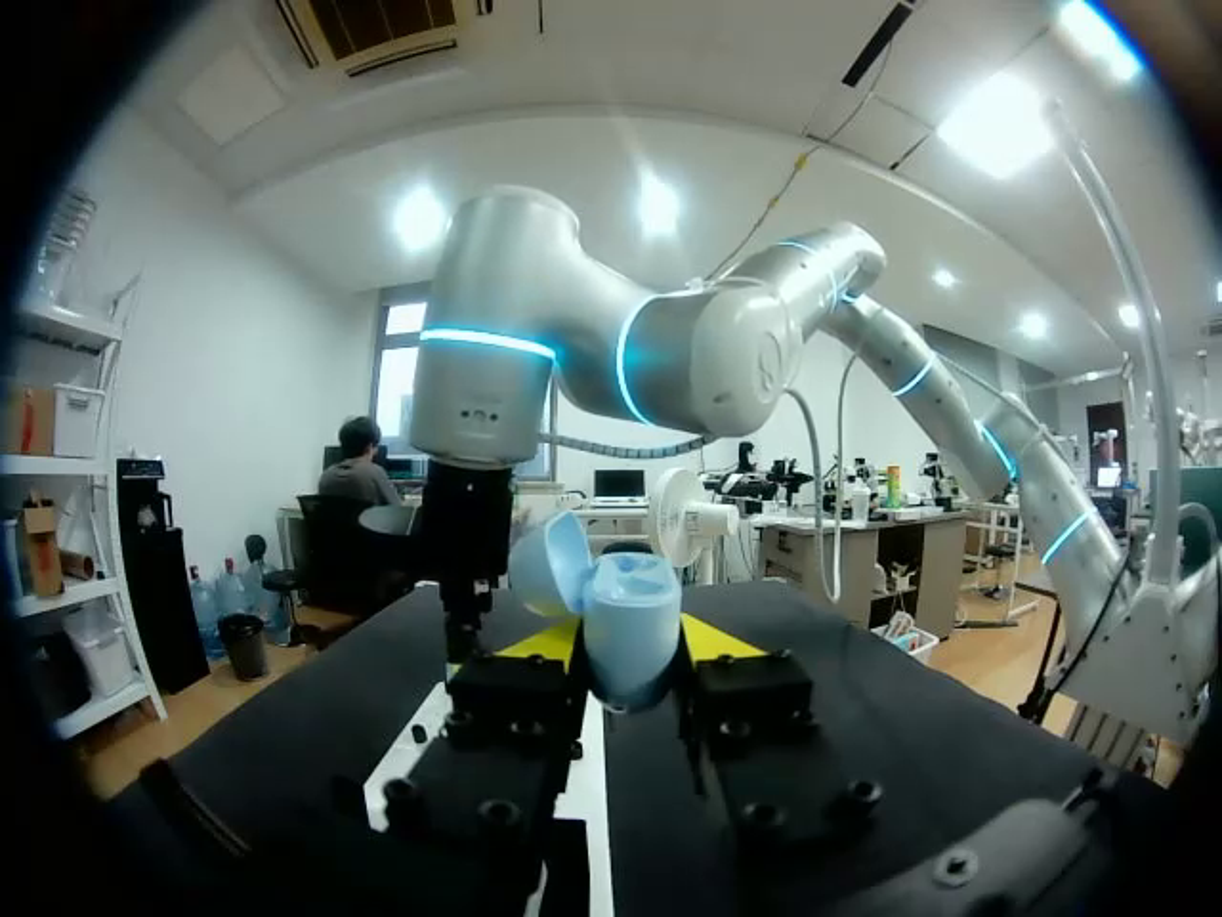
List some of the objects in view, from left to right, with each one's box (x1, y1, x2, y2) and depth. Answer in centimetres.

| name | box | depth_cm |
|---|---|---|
| black office chair | [298, 495, 384, 617] | 146.5 |
| laptop | [590, 470, 647, 508] | 244.8 |
| white electric fan | [647, 468, 739, 585] | 124.1 |
| white plastic storage box | [873, 627, 939, 667] | 116.1 |

